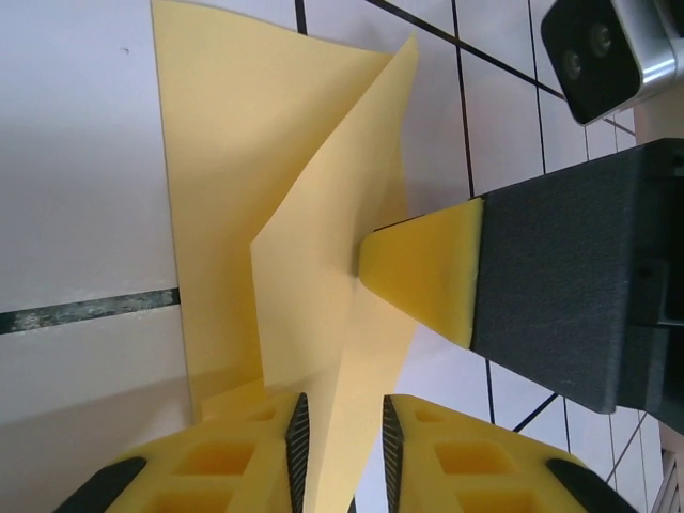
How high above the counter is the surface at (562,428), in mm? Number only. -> 0
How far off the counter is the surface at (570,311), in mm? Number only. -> 71
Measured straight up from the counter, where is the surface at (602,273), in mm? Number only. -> 76
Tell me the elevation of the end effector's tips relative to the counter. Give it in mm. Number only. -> 33
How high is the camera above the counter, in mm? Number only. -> 101
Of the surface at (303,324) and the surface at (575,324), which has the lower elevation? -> surface at (303,324)
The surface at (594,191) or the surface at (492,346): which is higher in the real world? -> surface at (594,191)
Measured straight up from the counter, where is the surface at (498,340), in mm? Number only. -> 56
